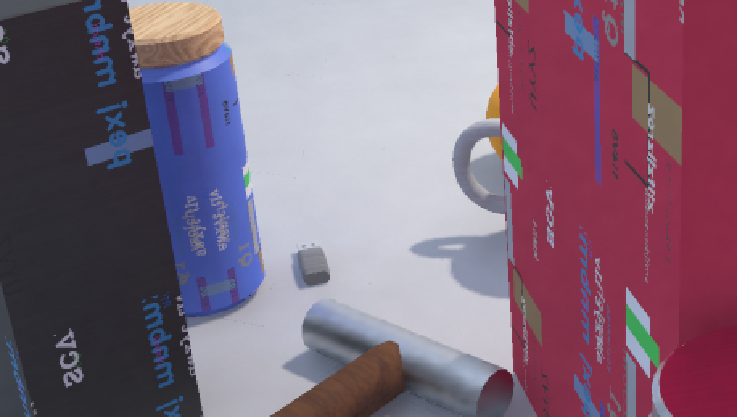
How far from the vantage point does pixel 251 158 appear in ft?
2.829

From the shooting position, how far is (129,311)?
0.553m

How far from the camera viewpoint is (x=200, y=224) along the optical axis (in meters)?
0.655

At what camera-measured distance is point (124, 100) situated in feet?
1.705

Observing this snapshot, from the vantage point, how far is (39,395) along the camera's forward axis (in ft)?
1.779

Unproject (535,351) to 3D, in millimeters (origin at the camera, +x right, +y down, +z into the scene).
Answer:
(73, 63, 558)

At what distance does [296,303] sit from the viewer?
68.7 centimetres

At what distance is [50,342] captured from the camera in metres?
0.537

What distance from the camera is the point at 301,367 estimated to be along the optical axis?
2.070 ft

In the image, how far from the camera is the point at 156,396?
576 millimetres
